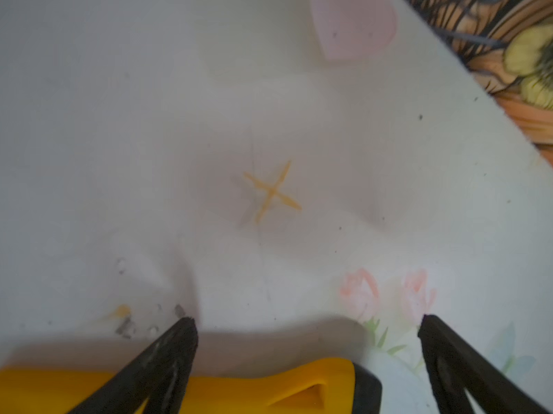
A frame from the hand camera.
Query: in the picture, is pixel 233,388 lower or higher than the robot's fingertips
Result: Lower
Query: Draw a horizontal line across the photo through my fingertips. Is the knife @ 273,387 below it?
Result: Yes
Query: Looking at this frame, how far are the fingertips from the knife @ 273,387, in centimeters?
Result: Approximately 3 centimeters
